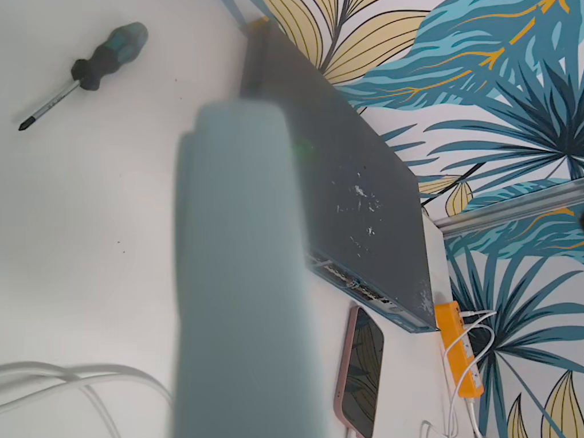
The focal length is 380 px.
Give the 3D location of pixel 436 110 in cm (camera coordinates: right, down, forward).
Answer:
(24.6, -18.1, 72.3)

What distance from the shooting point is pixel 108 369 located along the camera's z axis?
277 mm

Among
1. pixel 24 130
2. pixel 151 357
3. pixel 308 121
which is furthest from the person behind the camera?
pixel 308 121

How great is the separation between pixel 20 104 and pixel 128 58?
11.0cm

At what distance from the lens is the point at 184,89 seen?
16.69 inches

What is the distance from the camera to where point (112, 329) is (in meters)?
0.287

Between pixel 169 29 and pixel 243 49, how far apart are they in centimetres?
13.6

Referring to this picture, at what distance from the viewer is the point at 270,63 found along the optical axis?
0.502m

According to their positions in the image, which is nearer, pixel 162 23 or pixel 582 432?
pixel 162 23

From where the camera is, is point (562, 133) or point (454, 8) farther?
point (562, 133)

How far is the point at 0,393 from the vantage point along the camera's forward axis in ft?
0.716

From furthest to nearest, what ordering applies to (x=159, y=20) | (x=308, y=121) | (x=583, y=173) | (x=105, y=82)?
(x=583, y=173) > (x=308, y=121) > (x=159, y=20) > (x=105, y=82)

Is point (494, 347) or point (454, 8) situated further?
point (494, 347)

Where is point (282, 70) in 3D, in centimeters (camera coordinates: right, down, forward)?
(-1.6, -19.0, 52.2)

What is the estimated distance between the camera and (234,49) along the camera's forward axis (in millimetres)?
524

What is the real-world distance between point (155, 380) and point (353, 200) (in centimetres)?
36.8

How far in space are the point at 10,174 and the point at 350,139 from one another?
0.484 meters

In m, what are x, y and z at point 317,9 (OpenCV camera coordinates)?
(0.032, -0.281, 0.552)

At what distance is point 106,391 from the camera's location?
0.272m

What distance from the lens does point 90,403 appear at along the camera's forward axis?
26.1cm

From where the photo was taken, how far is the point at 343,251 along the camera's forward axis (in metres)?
0.517

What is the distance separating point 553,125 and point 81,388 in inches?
32.57

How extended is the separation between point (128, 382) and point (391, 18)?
0.550 metres
